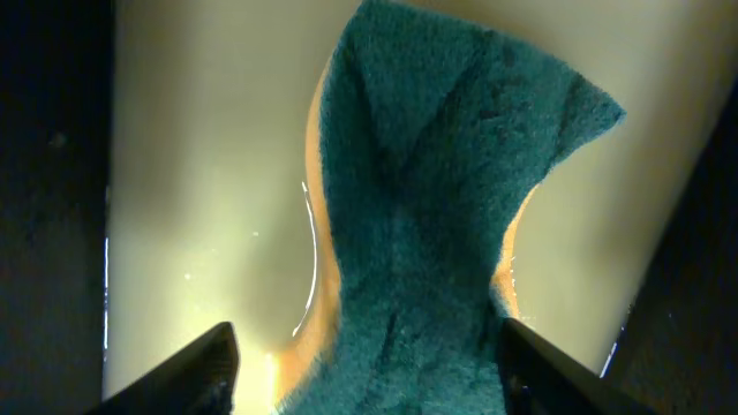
Straight-line distance, the surface at 144,379 to the surface at 494,216: 3.0 inches.
The surface at 23,334 appears at a camera distance of 4.0 inches.
In camera coordinates, the surface at 542,357 has a depth of 2.8 inches.
The scene depth at the surface at 683,336 is 4.3 inches.
